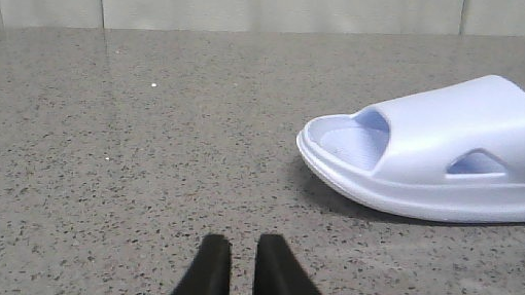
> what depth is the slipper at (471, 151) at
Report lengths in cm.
26.0
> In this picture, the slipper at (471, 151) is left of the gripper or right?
right
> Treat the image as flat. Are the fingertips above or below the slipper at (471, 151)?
below
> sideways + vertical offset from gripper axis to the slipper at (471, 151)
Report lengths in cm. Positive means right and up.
[11.8, -3.1]
